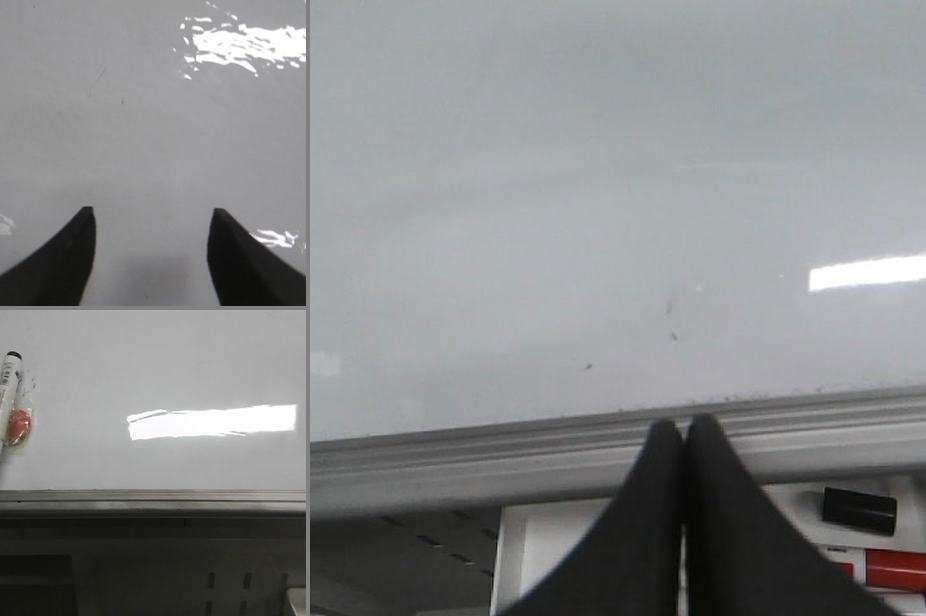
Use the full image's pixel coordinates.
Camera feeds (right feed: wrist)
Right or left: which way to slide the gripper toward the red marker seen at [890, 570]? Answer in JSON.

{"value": "right"}

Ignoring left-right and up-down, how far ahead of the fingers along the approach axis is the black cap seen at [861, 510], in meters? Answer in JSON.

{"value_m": 0.132}

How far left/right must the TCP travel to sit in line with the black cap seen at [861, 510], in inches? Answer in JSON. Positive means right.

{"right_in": 3.1}

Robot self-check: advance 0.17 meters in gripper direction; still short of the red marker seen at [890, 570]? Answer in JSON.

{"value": false}

